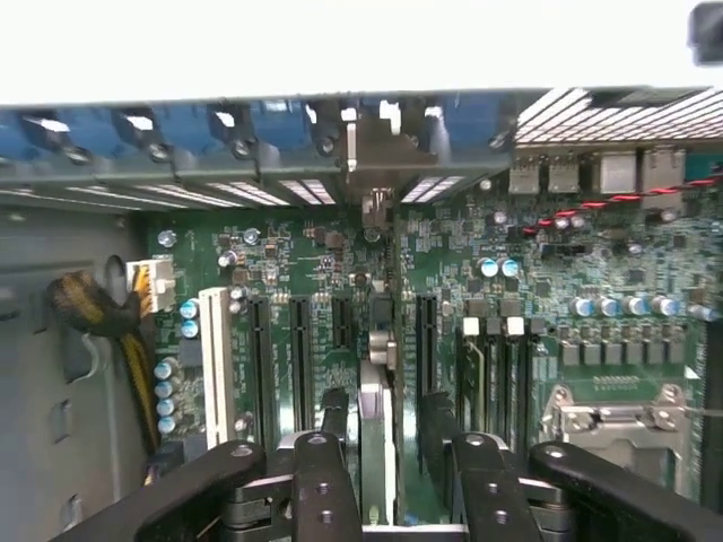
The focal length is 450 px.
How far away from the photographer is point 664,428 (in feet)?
0.71

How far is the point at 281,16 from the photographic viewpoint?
6.4 cm

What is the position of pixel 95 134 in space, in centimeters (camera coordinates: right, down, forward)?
(-5.7, -3.1, 9.5)

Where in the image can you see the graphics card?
(375, 434)

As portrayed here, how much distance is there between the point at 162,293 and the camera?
0.657 ft

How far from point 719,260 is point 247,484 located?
0.24 meters

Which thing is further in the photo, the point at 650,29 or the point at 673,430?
the point at 673,430

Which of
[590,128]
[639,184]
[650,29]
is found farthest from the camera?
[639,184]

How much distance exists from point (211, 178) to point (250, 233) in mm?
102

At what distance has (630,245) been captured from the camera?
0.671 feet

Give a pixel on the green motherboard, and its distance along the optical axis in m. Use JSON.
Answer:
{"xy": [542, 283], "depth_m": 0.216}

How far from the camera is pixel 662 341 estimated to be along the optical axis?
217 millimetres

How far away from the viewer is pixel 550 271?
216 mm

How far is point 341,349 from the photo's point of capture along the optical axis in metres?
0.22

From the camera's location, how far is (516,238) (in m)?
0.21

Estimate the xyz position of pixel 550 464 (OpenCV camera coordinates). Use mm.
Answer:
(41, 40, 94)

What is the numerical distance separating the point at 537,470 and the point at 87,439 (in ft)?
0.57

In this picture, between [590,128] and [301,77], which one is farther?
[590,128]

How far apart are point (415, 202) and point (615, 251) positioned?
0.10 meters
